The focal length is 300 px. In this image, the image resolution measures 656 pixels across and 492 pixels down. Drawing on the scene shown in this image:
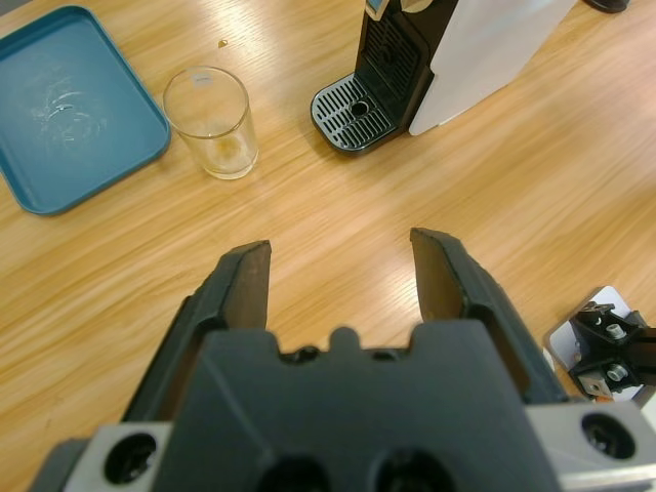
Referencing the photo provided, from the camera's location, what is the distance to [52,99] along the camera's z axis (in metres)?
0.33

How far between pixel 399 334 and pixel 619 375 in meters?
0.22

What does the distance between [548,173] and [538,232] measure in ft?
0.26

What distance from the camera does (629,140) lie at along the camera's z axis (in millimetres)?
397

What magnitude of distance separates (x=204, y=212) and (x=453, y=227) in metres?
0.28

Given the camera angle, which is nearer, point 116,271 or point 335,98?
point 116,271

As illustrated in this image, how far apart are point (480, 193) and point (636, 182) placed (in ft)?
0.72

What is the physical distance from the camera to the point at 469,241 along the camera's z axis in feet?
1.14

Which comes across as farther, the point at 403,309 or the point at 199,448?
the point at 403,309

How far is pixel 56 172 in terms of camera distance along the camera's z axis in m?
0.32

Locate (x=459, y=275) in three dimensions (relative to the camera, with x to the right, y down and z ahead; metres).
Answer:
(0.033, 0.003, 0.081)

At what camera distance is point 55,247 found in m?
0.30

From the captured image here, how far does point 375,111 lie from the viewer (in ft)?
1.11

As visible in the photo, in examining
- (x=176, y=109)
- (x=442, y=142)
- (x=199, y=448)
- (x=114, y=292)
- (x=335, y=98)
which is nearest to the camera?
(x=199, y=448)

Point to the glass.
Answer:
[211, 123]

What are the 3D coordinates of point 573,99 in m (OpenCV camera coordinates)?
(0.319, -0.222, 0.400)

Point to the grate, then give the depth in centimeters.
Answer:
[355,113], 34.1 centimeters

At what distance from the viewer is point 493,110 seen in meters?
0.38

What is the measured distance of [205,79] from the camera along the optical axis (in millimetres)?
276
